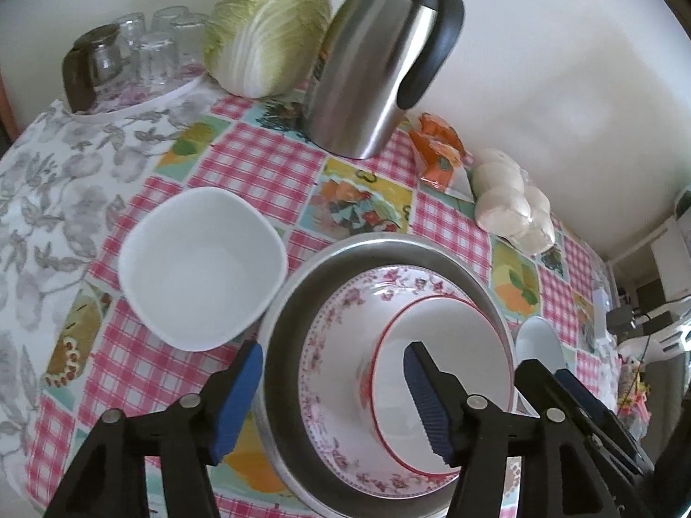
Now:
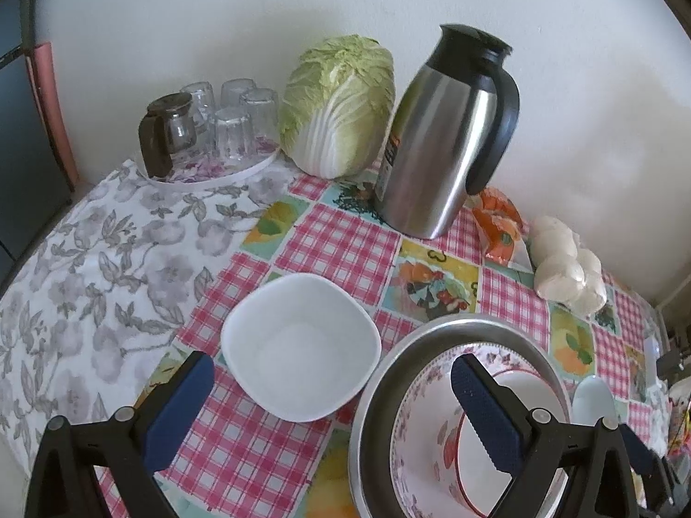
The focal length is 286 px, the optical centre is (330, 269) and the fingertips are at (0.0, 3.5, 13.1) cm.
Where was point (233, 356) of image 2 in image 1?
[129, 281]
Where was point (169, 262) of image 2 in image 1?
[84, 194]
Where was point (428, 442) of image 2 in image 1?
[349, 377]
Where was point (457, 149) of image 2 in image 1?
[391, 64]
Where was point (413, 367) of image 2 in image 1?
[326, 289]
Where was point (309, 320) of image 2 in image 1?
[212, 238]
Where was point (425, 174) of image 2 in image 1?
[356, 91]
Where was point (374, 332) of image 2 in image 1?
[280, 248]
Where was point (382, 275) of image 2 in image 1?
[302, 192]
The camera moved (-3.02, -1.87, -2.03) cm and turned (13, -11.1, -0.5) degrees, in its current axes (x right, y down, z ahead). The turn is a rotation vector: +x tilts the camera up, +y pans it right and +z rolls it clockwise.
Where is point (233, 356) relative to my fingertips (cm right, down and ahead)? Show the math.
Match in image 1: (129, 281)
Lens distortion: too large to triangulate
Depth by eye ≈ 19.0 cm
Right of the camera ≈ -6.9 cm
Down from the camera ≈ 6.2 cm
From the fingertips = (right, down, depth) − fingertips = (-6.9, 6.2, 19.0) − (0.0, 3.5, 13.1) = (-6.9, 2.7, 5.9) cm
Between the fingers? no
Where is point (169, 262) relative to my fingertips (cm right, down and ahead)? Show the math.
Match in image 1: (84, 194)
Lens distortion: too large to triangulate
Depth by eye ≈ 29.8 cm
Right of the camera ≈ -18.9 cm
Down from the camera ≈ -0.9 cm
From the fingertips = (right, down, depth) − fingertips = (-18.9, -0.9, 29.8) − (0.0, 3.5, 13.1) = (-18.9, -4.4, 16.7) cm
Between the fingers? no
